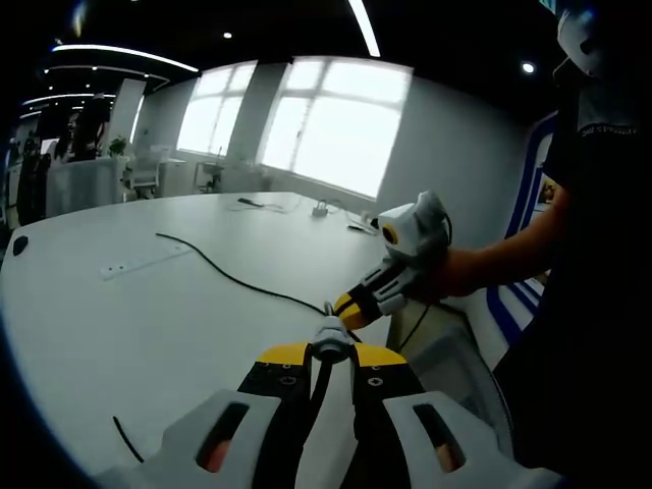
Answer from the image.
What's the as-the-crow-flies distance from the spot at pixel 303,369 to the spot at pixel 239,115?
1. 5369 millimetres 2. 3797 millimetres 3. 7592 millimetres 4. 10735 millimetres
2.
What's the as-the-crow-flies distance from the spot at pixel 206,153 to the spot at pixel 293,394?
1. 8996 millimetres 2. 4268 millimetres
2.
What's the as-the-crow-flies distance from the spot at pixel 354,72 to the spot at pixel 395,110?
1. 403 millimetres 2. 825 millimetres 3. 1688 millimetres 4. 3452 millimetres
2.
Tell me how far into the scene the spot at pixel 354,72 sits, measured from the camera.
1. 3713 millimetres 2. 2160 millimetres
2.
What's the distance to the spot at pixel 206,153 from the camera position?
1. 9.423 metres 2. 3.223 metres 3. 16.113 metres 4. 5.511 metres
2.
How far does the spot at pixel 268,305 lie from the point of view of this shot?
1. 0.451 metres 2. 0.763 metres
1.
